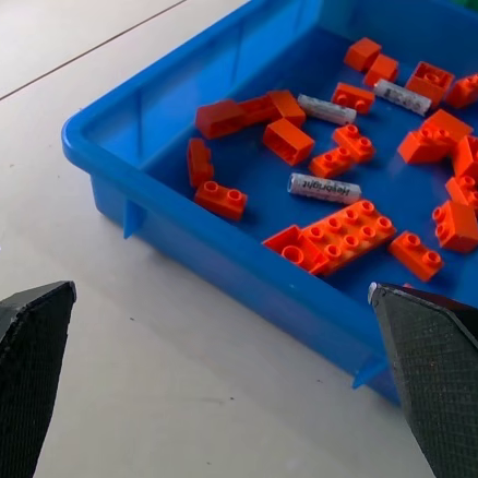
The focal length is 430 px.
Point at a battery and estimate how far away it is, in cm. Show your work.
Pixel: (309, 186)
Edges: (289, 182), (360, 196)
Span in the image = sqrt((360 - 289)^2 + (196 - 182)^2) = 72 px
True span ≈ 4.4 cm
Depth = focal length * true span / span in the image = 430 * 4.4 / 72 = 26.3 cm
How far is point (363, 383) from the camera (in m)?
0.197
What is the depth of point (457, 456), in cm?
6.7
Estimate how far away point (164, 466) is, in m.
0.171
